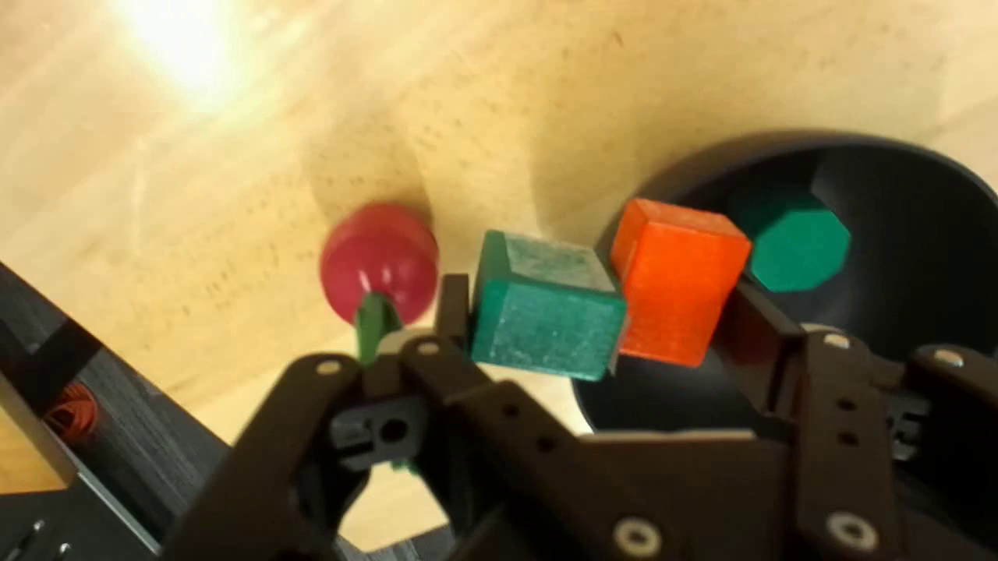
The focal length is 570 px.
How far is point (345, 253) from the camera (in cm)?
22.7
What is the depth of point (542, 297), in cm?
14.2
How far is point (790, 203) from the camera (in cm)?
21.5
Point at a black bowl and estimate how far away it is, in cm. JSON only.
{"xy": [920, 225], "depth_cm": 22.9}
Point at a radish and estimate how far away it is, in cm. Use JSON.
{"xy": [383, 258], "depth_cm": 22.6}
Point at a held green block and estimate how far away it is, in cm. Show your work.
Pixel: (550, 322)
Edge pixels: (476, 294), (624, 320)
Size in pixels = sqrt((624 - 476)^2 + (320 - 294)^2) = 150 px
Real size: about 3.8 cm
Depth = focal length * real size / size in pixels = 570 * 3.8 / 150 = 14.4 cm
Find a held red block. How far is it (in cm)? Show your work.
Pixel: (677, 285)
Edge pixels: (614, 273), (728, 295)
Size in pixels = sqrt((728 - 614)^2 + (295 - 273)^2) = 116 px
Real size: about 3.0 cm
Depth = focal length * real size / size in pixels = 570 * 3.0 / 116 = 14.7 cm
